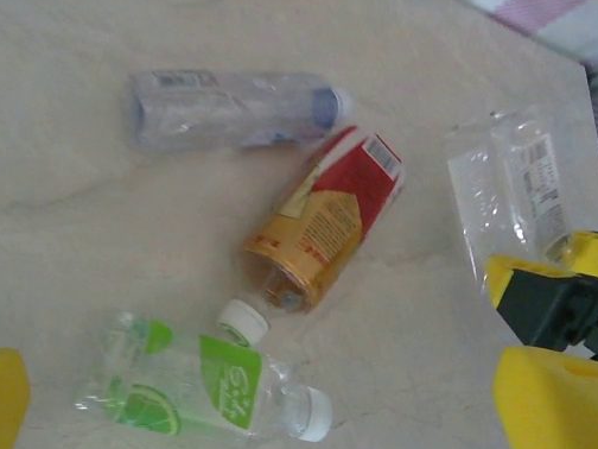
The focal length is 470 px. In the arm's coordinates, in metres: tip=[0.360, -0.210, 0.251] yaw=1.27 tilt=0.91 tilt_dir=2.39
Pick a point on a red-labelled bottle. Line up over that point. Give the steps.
Red-labelled bottle: at (328, 219)
Going straight down, the gripper lands at: (74, 363)
Error right in the image: about 0.141 m
Error up in the image: about 0.091 m
Image right, in the arm's axes = (cos(yaw), sin(yaw)) = (cos(1.27), sin(1.27)) = (0.296, 0.955)
Image up, in the arm's axes = (-sin(yaw), cos(yaw)) = (-0.955, 0.296)
Move = error right * image right + error up * image up = 0.141 * (0.296, 0.955) + 0.091 * (-0.955, 0.296) = (-0.045, 0.162) m
Goal = tip + move = (0.360, -0.210) + (-0.045, 0.162) = (0.315, -0.048) m
Distance to move = sqrt((-0.045)^2 + 0.162^2) = 0.168 m
Lined up before the move (within 0.02 m)? 0.168 >= 0.02, so no
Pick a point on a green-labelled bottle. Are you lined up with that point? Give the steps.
Green-labelled bottle: at (197, 391)
Going straight down, the gripper lands at: (74, 363)
Error right in the image: about 0.057 m
Error up in the image: about -0.015 m
Image right, in the arm's axes = (cos(yaw), sin(yaw)) = (cos(1.27), sin(1.27)) = (0.296, 0.955)
Image up, in the arm's axes = (-sin(yaw), cos(yaw)) = (-0.955, 0.296)
Move = error right * image right + error up * image up = 0.057 * (0.296, 0.955) + (-0.015) * (-0.955, 0.296) = (0.031, 0.050) m
Goal = tip + move = (0.360, -0.210) + (0.031, 0.050) = (0.391, -0.160) m
Distance to move = sqrt(0.031^2 + 0.050^2) = 0.059 m
Lined up (within 0.02 m)? 0.059 >= 0.02, so no
